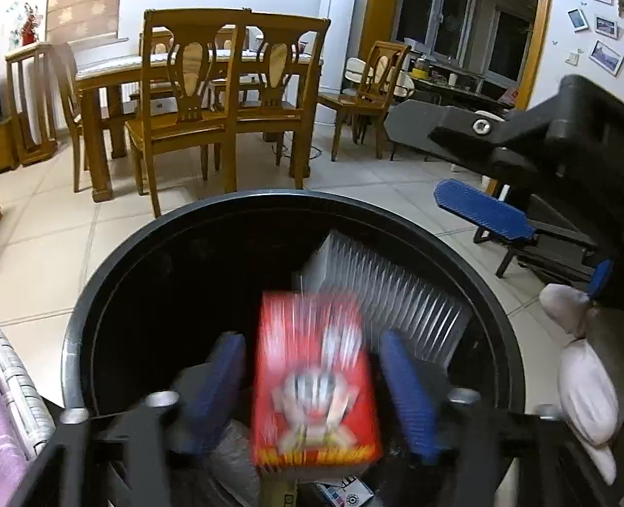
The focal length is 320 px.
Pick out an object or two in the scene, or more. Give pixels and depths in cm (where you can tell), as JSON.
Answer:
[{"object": "white-blue packet", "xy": [345, 496]}, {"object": "round black trash bin", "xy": [126, 286], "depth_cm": 19.5}, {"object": "small brown carton", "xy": [282, 501]}, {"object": "red snack box", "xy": [315, 383]}, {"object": "silvery ribbed wrapper", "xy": [391, 296]}, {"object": "white wicker chair", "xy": [19, 380]}]

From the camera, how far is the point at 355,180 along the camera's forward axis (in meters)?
2.290

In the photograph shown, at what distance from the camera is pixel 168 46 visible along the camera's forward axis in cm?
243.6

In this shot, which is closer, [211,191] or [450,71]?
[211,191]

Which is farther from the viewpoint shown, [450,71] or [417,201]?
[450,71]

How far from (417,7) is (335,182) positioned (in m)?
3.517

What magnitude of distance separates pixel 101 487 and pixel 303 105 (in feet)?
6.175

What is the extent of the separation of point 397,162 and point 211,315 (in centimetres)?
281.1

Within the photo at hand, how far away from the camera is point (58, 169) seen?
199.4cm

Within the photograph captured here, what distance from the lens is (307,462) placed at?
0.080 metres

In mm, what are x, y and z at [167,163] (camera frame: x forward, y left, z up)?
(2144, 1091, 687)

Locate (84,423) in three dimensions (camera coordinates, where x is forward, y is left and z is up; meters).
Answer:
(0.057, 0.059, -0.044)

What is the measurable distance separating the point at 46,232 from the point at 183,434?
2013 mm

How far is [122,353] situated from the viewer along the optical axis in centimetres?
17.7

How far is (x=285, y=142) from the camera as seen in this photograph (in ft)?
8.202

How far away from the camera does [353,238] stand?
30.3 cm

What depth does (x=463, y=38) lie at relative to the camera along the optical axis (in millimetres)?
3869

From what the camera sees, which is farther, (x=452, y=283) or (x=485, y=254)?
(x=485, y=254)
